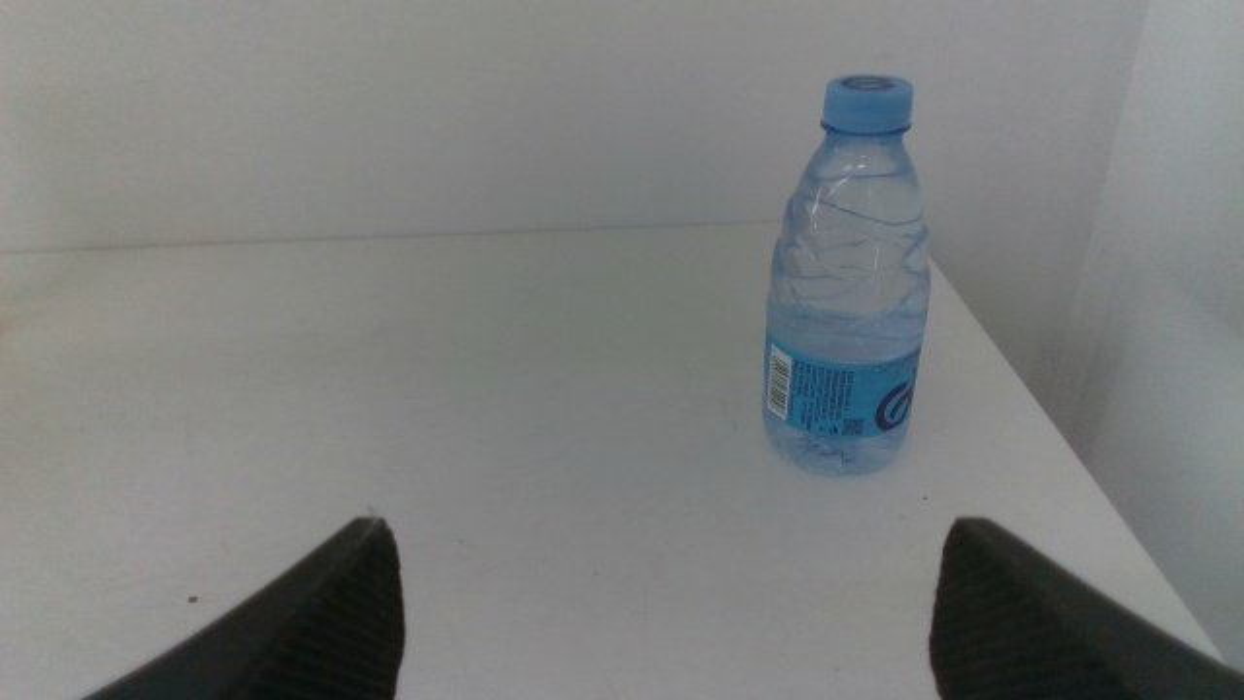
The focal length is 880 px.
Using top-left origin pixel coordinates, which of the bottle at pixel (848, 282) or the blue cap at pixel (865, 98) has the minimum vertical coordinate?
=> The blue cap
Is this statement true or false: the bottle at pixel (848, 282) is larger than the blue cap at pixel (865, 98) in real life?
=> True
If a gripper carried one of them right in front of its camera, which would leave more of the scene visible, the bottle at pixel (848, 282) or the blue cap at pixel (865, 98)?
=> The blue cap
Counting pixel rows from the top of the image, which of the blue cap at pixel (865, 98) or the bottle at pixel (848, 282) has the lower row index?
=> The blue cap
